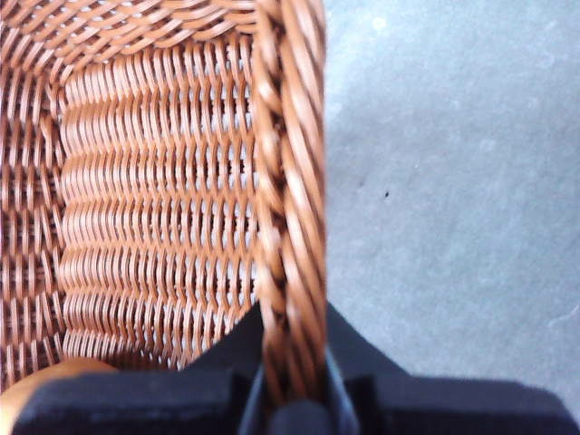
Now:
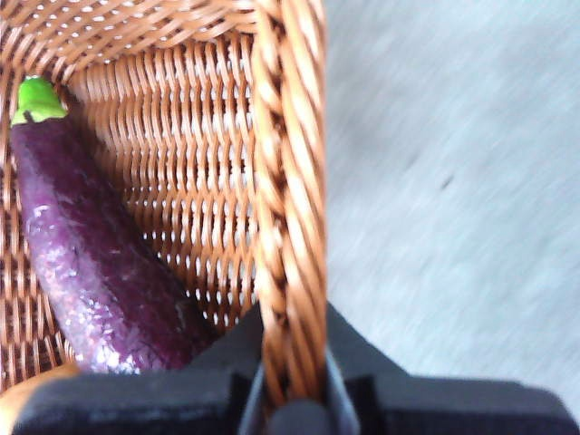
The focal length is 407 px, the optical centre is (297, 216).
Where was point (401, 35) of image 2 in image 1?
[351, 99]
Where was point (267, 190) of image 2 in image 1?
moved
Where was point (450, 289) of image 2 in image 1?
[395, 266]
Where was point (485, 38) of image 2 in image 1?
[406, 100]
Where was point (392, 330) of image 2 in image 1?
[356, 301]
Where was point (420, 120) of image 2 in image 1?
[367, 154]
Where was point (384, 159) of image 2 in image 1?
[344, 181]
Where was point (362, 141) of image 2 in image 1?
[328, 170]
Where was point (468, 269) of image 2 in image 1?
[405, 251]
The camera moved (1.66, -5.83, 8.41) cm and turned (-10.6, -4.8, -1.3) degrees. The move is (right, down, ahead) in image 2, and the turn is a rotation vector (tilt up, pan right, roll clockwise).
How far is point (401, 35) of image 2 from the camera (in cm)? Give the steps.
Match in image 1: (351, 99)
Lens distortion: small
Without the rotation = (351, 99) rotated by (10.6, 4.8, 1.3) degrees = (396, 11)
Shift in y = 11 - 35 = -24 px
Pixels from centre = 11 - 216 = -205 px
Depth = (focal length · move down - pixels from centre · move ahead) / shift = (407 · (-5.83) - (-205) · 8.41) / (-24) = (-2372.81 - (-1724.05)) / (-24) = -648.76 / (-24) = 27.0 cm
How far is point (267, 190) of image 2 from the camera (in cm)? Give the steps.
Match in image 1: it moved, so can't triangulate
Depth by eye ≈ 8.8 cm
